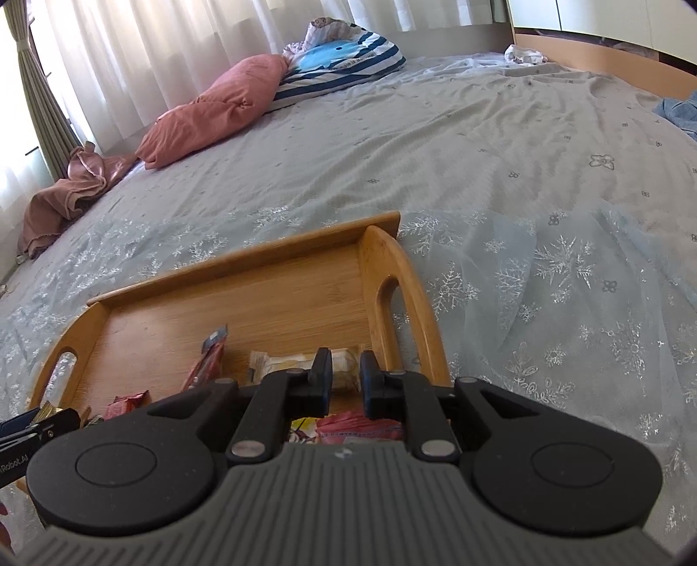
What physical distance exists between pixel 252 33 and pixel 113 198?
927mm

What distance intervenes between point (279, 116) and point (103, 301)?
74.3 cm

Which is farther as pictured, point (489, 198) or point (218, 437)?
point (489, 198)

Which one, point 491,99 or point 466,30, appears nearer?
point 491,99

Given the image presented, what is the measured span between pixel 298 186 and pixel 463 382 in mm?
368

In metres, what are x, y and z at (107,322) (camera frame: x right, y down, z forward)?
(-0.267, 0.051, 0.294)

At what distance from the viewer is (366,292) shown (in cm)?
23.0

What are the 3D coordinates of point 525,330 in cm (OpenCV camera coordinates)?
(10.8, 3.2, 17.2)

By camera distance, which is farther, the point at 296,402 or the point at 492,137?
the point at 492,137

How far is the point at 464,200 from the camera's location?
290 millimetres

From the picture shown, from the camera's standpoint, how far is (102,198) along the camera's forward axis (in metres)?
0.932

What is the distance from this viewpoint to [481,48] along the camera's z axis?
1.153 metres

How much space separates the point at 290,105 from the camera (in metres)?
0.946

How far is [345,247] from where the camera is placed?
0.278m

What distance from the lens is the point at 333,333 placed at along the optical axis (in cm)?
21.3

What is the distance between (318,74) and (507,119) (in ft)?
2.435

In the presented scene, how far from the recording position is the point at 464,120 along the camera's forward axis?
462 mm

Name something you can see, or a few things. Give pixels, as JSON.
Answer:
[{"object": "pale nougat bar", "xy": [304, 361]}]
